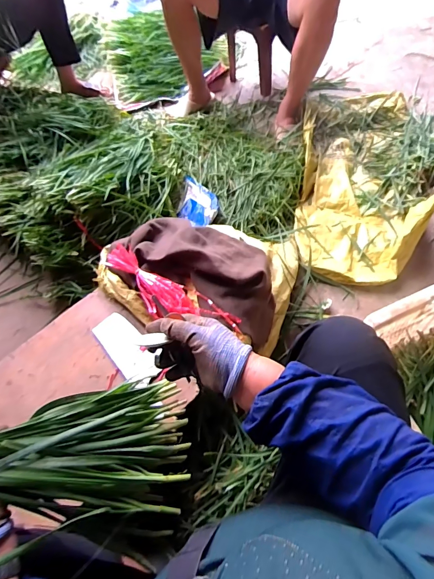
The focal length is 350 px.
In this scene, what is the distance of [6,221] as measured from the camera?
1.124m

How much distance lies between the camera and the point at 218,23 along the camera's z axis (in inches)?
51.74

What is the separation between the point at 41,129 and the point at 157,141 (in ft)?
1.314

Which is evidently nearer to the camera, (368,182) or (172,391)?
(172,391)

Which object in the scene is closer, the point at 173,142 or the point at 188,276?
the point at 188,276

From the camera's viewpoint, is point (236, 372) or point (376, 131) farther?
point (376, 131)

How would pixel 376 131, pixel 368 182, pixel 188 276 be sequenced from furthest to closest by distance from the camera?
pixel 376 131, pixel 368 182, pixel 188 276

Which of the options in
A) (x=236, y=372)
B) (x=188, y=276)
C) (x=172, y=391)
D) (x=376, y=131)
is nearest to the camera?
(x=236, y=372)

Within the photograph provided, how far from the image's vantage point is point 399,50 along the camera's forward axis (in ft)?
5.341

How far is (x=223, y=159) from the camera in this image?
4.262 ft

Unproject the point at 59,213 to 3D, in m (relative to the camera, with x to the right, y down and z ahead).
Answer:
(-0.458, -0.224, 1.062)

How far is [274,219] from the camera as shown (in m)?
1.164

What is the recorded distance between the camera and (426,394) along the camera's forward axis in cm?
69.9

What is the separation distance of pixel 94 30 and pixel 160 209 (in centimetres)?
137.3

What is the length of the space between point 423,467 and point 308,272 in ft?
2.500

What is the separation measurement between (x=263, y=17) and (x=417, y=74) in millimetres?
776

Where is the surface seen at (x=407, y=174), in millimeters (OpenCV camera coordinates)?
(661, -400, 1160)

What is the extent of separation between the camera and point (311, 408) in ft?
1.263

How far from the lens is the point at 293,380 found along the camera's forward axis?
0.397 metres

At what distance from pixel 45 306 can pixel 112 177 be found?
1.489 ft

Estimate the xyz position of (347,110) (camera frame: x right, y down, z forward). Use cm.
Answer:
(54.3, -73.9, 140.0)

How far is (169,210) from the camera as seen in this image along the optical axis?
1.150 m

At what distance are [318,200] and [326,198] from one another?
0.027 meters
